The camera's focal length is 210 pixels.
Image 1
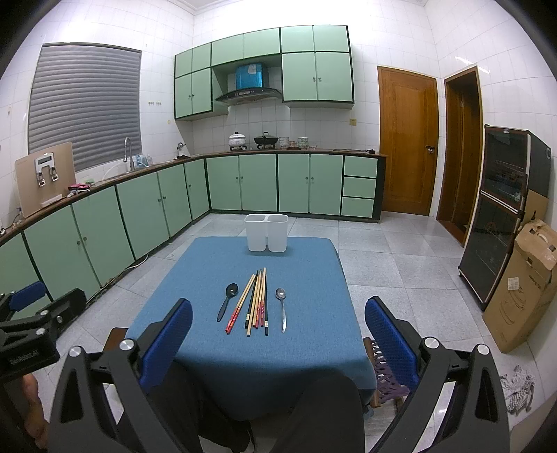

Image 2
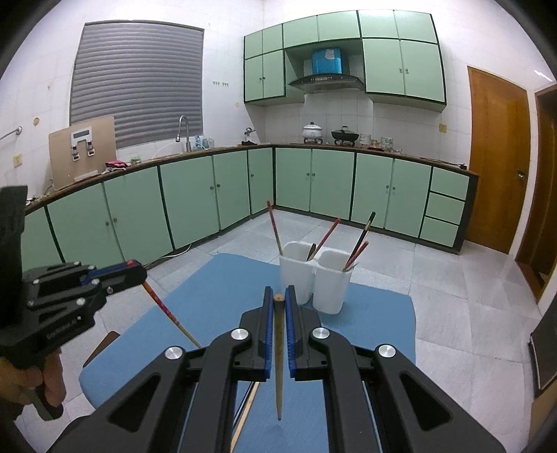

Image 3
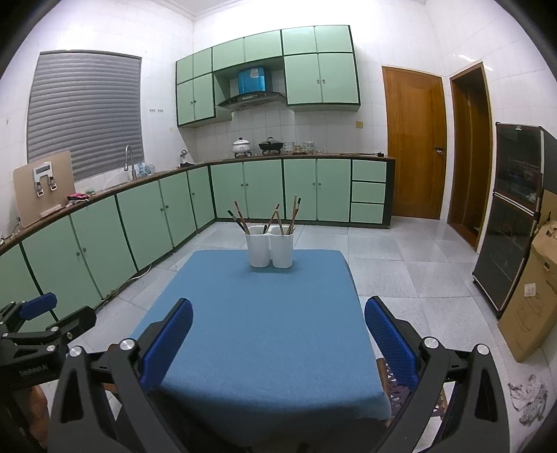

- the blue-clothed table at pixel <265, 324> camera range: 0.47m
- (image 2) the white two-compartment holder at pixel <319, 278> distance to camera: 0.40m
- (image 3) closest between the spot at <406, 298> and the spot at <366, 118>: The spot at <406, 298>
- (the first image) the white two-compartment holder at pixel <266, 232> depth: 0.74m
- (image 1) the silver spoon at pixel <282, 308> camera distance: 0.52m
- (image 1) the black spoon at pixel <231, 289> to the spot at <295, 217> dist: 1.98m
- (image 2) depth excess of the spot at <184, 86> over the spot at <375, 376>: 1.56m
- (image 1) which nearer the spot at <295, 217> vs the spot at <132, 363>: The spot at <132, 363>
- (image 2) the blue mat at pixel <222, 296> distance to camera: 0.48m
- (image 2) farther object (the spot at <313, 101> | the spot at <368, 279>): The spot at <313, 101>
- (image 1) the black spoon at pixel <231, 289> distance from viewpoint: 0.58m
